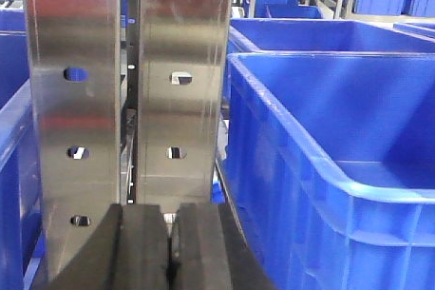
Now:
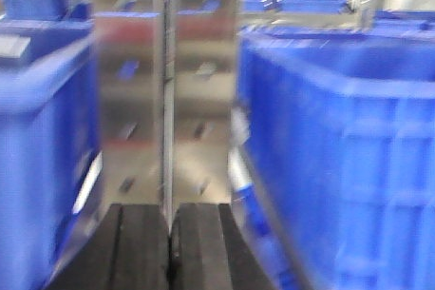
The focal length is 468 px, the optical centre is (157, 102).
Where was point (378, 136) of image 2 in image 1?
[384, 245]
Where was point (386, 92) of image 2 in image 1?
[397, 198]
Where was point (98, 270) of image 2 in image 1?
on the gripper
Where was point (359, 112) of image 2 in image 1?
[364, 217]
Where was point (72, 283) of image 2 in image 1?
on the gripper
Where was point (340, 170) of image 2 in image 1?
[337, 276]
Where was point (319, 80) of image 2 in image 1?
[315, 159]
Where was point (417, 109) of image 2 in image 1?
[432, 217]
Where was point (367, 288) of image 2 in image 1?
out of view
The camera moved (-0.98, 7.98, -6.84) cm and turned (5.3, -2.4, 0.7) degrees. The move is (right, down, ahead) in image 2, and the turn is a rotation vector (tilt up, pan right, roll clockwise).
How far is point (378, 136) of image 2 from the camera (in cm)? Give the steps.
Same point in image 1: (384, 245)
Lens distortion: small
Corrected for the turn = (384, 245) rotated by (-5.3, 2.4, -0.7) degrees = (419, 295)
Parallax in y = 295 - 136 = 159 px
Pixels from centre = 295 - 102 = 193 px
Depth = (focal length * move down - pixels from centre * move ahead) / parallax = (468 * 7.98 - 193 * (-6.84)) / 159 = (3734.64 - (-1320.12)) / 159 = 5054.76 / 159 = 31.8 cm
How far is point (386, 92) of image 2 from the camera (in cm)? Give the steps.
Same point in image 1: (397, 198)
Lens distortion: small
Corrected for the turn = (397, 198) rotated by (-5.3, 2.4, -0.7) degrees = (430, 244)
Parallax in y = 244 - 92 = 152 px
Pixels from centre = 244 - 102 = 142 px
Depth = (focal length * move down - pixels from centre * move ahead) / parallax = (468 * 7.98 - 142 * (-6.84)) / 152 = (3734.64 - (-971.28)) / 152 = 4705.92 / 152 = 31.0 cm
